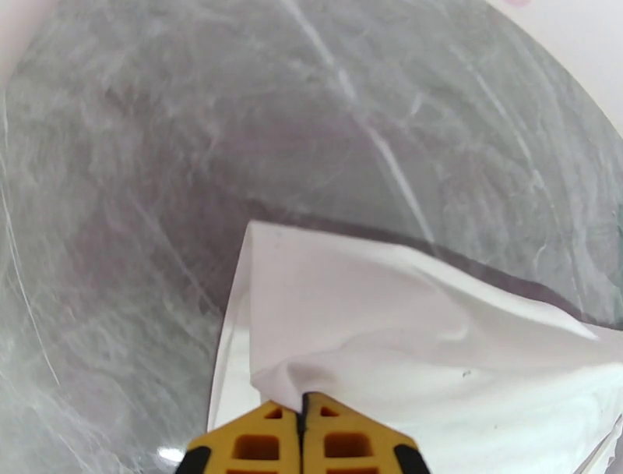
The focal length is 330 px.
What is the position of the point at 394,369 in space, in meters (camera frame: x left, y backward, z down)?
(-0.048, -0.158, 0.065)

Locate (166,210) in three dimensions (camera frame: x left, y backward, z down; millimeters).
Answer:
(63, -142, -16)

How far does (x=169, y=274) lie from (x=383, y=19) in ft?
0.686

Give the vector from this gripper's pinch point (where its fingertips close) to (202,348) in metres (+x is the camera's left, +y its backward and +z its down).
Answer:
(0.048, -0.051, -0.001)

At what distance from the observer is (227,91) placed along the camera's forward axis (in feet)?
0.500

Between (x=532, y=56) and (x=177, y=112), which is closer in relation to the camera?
(x=177, y=112)

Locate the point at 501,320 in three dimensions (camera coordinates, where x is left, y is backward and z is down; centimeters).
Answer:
(-12.8, -17.5, 4.8)

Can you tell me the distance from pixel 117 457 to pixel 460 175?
25.8cm

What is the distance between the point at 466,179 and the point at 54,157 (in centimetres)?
23.8

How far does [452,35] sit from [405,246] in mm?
179

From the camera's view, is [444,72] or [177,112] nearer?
[177,112]

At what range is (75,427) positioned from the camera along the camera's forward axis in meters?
0.120

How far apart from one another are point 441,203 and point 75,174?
199mm

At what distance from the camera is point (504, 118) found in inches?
7.72

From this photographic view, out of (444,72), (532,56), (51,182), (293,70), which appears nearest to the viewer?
(51,182)

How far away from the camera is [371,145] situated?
16.7 cm

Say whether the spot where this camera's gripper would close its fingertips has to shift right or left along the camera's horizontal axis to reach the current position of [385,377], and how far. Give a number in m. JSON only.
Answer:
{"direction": "right", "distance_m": 0.041}

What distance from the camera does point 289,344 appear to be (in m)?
0.149

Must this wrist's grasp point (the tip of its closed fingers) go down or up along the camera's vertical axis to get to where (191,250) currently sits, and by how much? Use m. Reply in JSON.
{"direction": "up", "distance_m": 0.046}

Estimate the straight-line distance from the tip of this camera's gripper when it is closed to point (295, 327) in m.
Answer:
0.061

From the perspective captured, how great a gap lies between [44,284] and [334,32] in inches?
8.58

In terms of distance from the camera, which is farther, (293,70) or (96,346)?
(293,70)

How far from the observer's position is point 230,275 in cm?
14.7

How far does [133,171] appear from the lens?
14.0 centimetres

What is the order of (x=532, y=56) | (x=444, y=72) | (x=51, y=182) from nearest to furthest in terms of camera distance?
(x=51, y=182) → (x=444, y=72) → (x=532, y=56)

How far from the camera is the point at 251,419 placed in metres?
0.073

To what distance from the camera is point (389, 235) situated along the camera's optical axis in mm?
165
